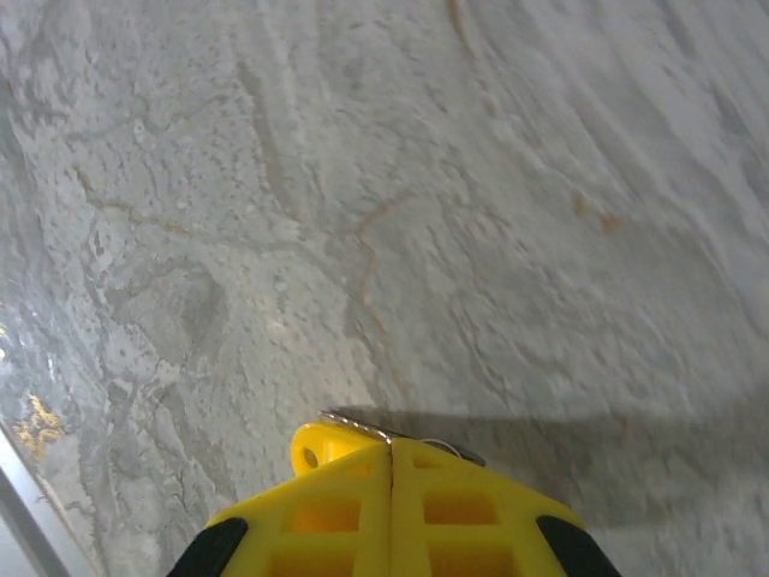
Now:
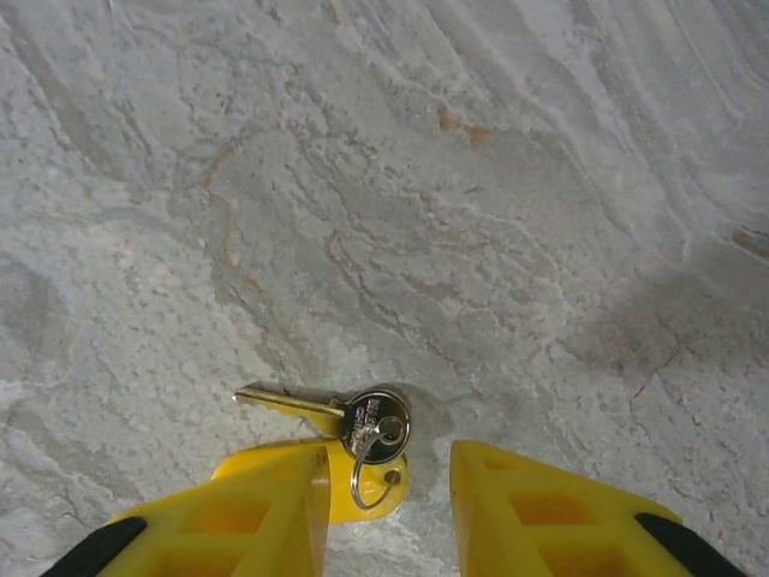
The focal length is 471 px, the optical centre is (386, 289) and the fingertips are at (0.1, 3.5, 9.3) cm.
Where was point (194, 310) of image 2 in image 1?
[323, 337]
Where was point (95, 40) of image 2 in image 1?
[307, 117]
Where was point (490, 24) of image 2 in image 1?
[635, 127]
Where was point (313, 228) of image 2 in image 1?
[439, 284]
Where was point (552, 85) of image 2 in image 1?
[693, 187]
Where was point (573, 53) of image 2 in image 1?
[719, 158]
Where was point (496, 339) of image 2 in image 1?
[606, 430]
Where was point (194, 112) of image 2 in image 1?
[363, 175]
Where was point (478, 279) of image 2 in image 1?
[593, 362]
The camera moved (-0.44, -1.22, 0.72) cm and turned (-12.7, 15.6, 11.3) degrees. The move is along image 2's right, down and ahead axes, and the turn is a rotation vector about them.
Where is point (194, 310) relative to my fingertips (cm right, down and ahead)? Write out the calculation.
In image 1: (323, 337)
Lens distortion: small
With the camera's turn undone = (323, 337) rotated by (12.7, -15.6, -11.3) degrees = (186, 258)
Parallax in y = 258 - 310 = -52 px
Pixels from centre = 258 - 289 = -31 px
Depth = (focal length * move down - pixels from centre * move ahead) / parallax = (471 * (-1.22) - (-31) * 0.72) / (-52) = (-574.62 - (-22.32)) / (-52) = -552.3 / (-52) = 10.6 cm
Right of the camera = (x - centre x) * depth / focal length = (194 - 386) * 10.6 / 471 = -4.3 cm
Down from the camera = (y - centre y) * depth / focal length = (310 - 289) * 10.6 / 471 = 0.5 cm
From the fingertips = (right, down, depth) - fingertips = (-4.3, 0.5, 10.6) - (0.1, 3.5, 9.3) = (-4.4, -3.0, 1.3) cm
Between the fingers? no
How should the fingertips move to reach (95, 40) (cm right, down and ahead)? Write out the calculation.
In image 1: (307, 117)
Lens distortion: small
With the camera's turn undone = (307, 117) rotated by (12.7, -15.6, -11.3) degrees = (93, -3)
Parallax in y = -3 - 40 = -43 px
Pixels from centre = -3 - 289 = -292 px
Depth = (focal length * move down - pixels from centre * move ahead) / parallax = (471 * (-1.22) - (-292) * 0.72) / (-43) = (-574.62 - (-210.24)) / (-43) = -364.38 / (-43) = 8.5 cm
Right of the camera = (x - centre x) * depth / focal length = (95 - 386) * 8.5 / 471 = -5.3 cm
Down from the camera = (y - centre y) * depth / focal length = (40 - 289) * 8.5 / 471 = -4.5 cm
From the fingertips = (right, down, depth) - fingertips = (-5.3, -4.5, 8.5) - (0.1, 3.5, 9.3) = (-5.4, -8.0, -0.8) cm
Between the fingers? no
